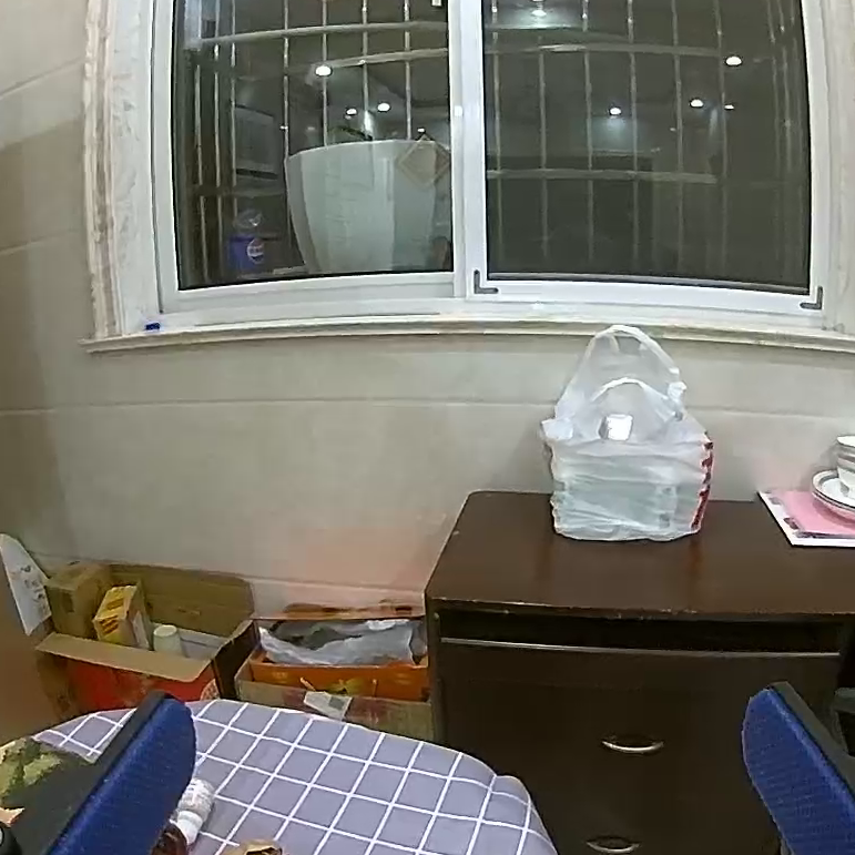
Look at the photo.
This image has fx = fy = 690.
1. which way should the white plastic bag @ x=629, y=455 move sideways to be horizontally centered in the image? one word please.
left
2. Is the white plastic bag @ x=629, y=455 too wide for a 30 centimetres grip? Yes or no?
no
